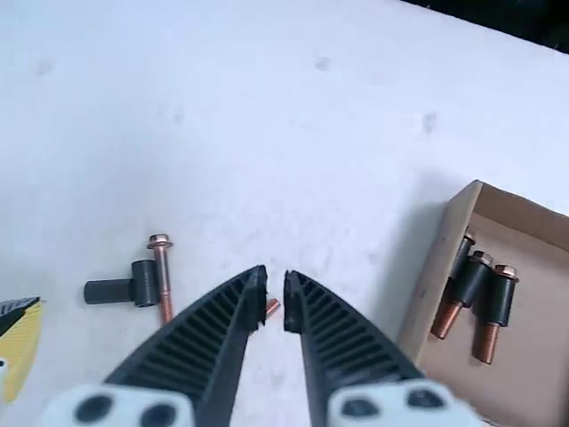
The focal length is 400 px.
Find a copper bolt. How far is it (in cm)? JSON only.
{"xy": [449, 311], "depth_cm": 30.7}
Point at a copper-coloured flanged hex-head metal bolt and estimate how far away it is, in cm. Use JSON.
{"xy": [494, 318], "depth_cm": 30.1}
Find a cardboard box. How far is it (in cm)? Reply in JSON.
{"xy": [522, 390], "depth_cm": 29.9}
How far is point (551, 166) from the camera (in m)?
0.348
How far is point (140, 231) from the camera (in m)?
0.330
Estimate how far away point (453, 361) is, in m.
0.304
